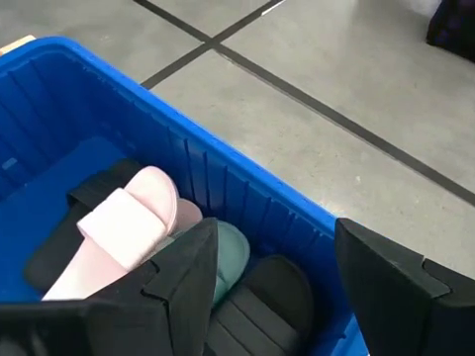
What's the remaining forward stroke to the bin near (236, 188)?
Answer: Approx. 248 mm.
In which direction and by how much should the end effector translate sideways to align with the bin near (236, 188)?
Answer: 32 mm to the left, roughly.
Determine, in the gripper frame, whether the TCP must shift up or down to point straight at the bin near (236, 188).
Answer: Shift down.
